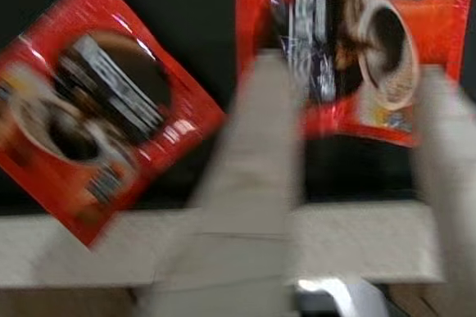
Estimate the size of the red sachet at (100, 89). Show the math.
True size ~ 6.2 cm
Endpoints: (8, 173), (155, 40)
Size in the image = sqrt((155 - 8)**2 + (173 - 40)**2) = 198 px
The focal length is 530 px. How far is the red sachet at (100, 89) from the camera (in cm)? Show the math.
Distance = focal length * true size / size in the image = 530 * 6.2 / 198 = 16.6 cm
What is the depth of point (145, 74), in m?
0.174
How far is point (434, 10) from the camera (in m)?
0.155
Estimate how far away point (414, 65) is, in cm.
16.1
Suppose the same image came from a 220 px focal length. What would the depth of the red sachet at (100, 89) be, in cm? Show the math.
Distance = focal length * true size / size in the image = 220 * 6.2 / 198 = 6.9 cm
